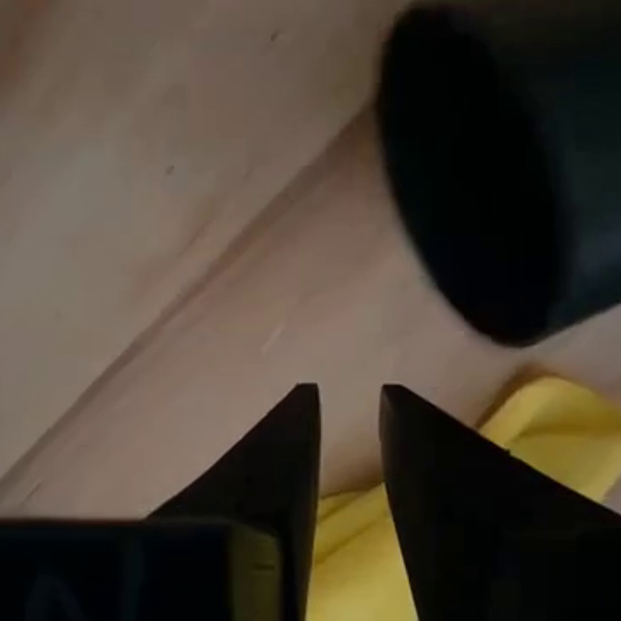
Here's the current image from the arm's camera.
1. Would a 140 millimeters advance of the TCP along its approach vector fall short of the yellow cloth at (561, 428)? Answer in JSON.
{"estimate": false}
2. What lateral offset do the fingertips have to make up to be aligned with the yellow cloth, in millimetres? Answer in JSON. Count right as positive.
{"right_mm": 100}
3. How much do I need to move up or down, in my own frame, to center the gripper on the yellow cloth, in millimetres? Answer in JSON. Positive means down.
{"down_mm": 71}
